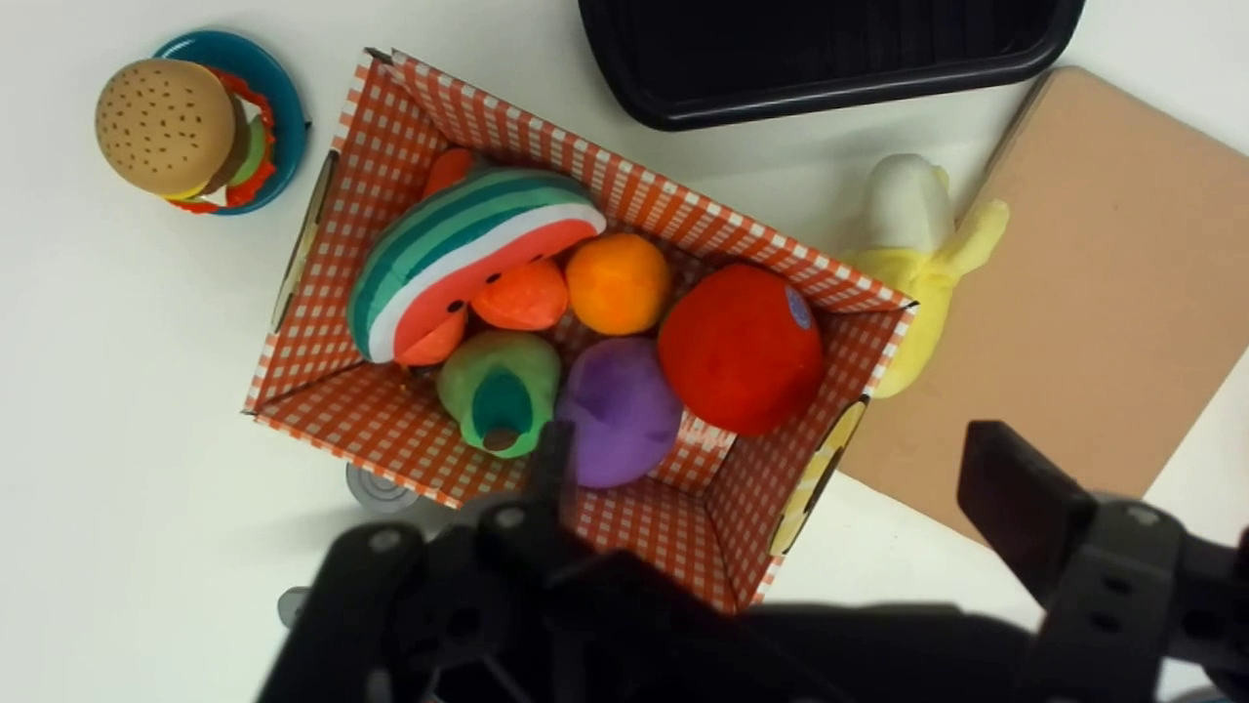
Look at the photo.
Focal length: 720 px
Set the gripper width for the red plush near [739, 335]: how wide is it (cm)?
It's about 7.4 cm across.
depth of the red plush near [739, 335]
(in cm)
Close to 32.6 cm.
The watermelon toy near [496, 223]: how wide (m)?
Probably around 0.045 m.
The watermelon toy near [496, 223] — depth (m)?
Maybe 0.311 m.
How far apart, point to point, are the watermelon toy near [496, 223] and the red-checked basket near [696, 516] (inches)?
It's about 8.0 in.
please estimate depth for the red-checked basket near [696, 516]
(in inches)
16.2 in or so.
